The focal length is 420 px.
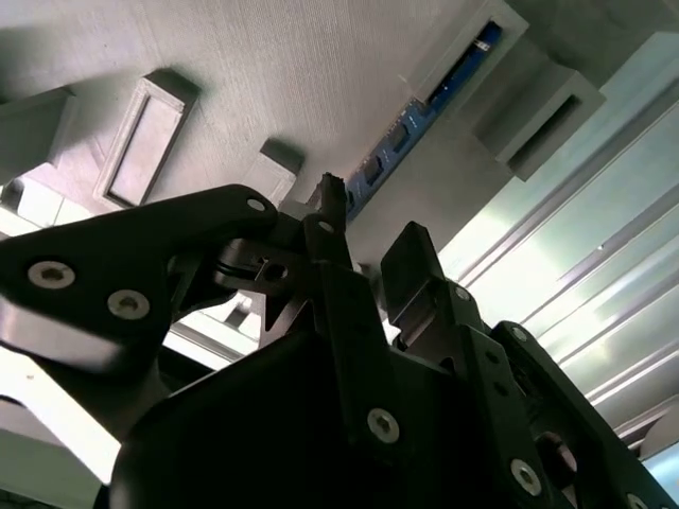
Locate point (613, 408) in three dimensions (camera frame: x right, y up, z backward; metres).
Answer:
(0.167, -0.096, -0.252)

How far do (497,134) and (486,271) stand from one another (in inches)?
3.03

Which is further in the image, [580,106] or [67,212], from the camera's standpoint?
[67,212]

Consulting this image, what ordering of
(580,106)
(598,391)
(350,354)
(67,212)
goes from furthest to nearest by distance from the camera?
(598,391)
(67,212)
(580,106)
(350,354)

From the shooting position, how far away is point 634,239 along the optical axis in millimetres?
191

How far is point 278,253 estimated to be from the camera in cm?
10.7

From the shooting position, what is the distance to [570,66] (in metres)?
0.146

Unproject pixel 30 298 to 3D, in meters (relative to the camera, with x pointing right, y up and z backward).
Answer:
(-0.048, -0.007, -0.064)

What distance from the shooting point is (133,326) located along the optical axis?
0.068 meters

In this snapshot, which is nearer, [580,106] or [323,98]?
[580,106]

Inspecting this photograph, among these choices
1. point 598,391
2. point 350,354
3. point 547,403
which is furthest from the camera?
point 598,391

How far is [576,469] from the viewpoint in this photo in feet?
0.301

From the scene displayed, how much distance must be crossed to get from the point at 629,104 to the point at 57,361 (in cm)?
19.7

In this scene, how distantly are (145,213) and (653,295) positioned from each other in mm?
232

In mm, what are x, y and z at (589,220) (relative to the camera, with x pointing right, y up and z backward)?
(112, 14, -187)

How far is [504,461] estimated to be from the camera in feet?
0.230

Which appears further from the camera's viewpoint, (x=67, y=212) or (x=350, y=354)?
(x=67, y=212)

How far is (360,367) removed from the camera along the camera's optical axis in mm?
76

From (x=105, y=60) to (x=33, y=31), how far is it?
0.025 m

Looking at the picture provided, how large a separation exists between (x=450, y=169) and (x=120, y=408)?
14.3 cm

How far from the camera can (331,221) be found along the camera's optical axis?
0.123 metres

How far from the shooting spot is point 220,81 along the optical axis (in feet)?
0.508

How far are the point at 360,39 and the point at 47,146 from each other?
13.0 cm
